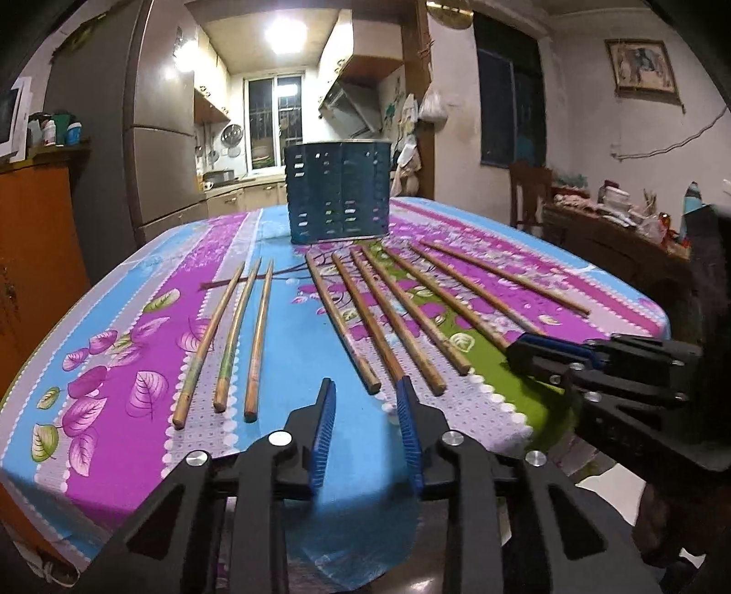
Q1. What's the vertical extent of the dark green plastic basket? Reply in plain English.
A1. It's 12.9 centimeters tall.

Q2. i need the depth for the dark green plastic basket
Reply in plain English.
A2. 34.8 centimeters from the camera.

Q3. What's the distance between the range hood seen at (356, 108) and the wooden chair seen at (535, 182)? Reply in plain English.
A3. Roughly 156.1 centimeters.

